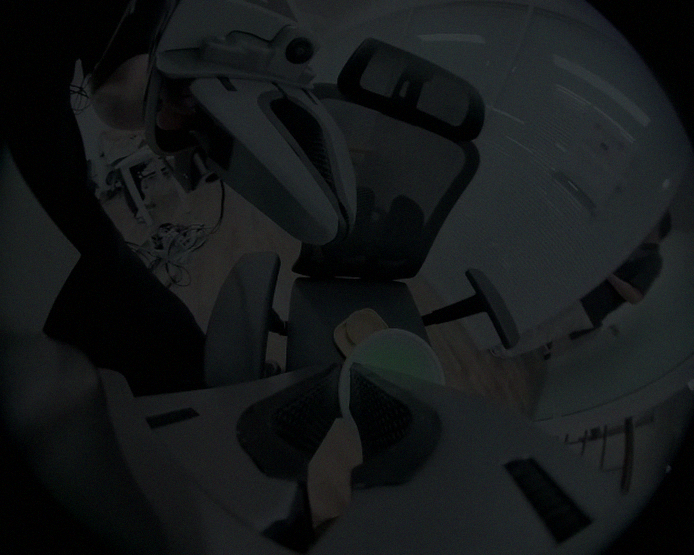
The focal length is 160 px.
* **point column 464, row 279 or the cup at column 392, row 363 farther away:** Point column 464, row 279.
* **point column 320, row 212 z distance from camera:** 68 millimeters.
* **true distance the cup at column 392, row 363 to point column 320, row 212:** 114 millimeters.
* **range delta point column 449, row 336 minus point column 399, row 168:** 777 millimeters.
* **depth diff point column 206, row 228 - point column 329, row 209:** 1137 millimeters.
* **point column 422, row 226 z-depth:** 481 millimeters.
